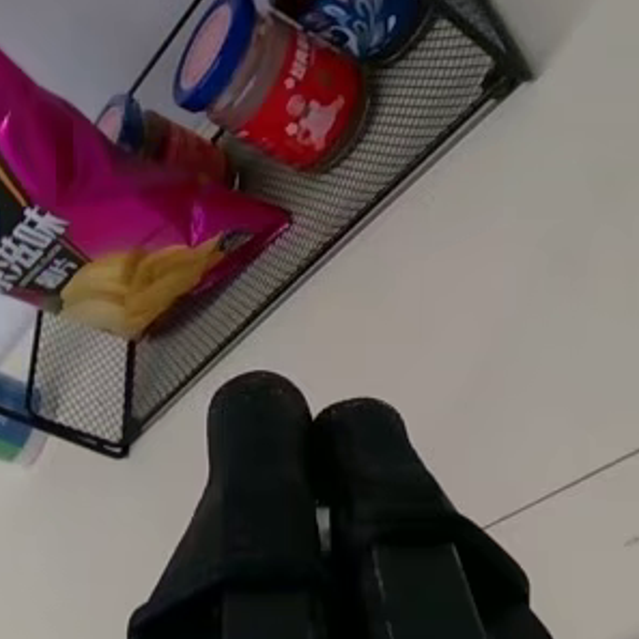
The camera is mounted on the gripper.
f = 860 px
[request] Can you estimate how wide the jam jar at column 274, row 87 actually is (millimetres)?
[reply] Looks like 53 millimeters.
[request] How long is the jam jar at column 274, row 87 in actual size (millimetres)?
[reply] Roughly 90 millimeters at its longest.
